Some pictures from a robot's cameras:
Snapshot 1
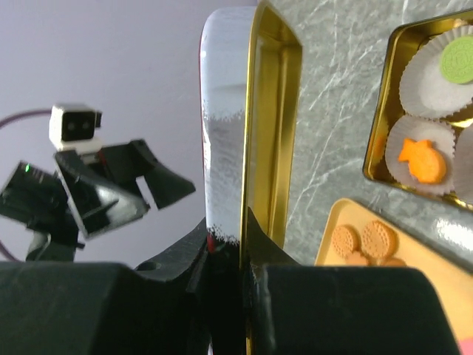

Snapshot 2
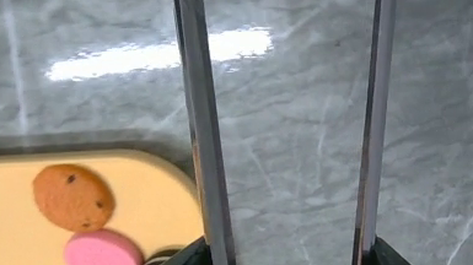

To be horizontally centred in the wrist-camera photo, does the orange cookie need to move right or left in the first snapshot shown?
left
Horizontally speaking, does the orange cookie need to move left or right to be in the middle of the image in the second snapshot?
right
